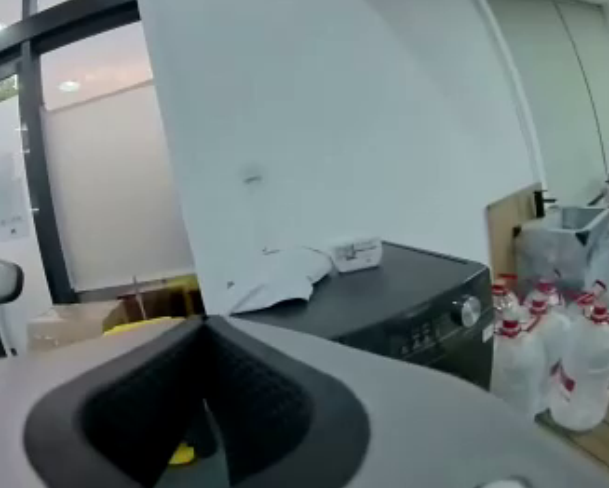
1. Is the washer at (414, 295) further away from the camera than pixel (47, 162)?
No.
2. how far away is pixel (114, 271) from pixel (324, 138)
57.2 inches.
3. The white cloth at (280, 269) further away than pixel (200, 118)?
No.
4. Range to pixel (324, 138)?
54.4 inches.
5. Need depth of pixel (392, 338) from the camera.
23.1 inches.
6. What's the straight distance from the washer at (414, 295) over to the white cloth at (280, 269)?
12.5 inches.
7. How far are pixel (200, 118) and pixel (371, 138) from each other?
34.9 inches.
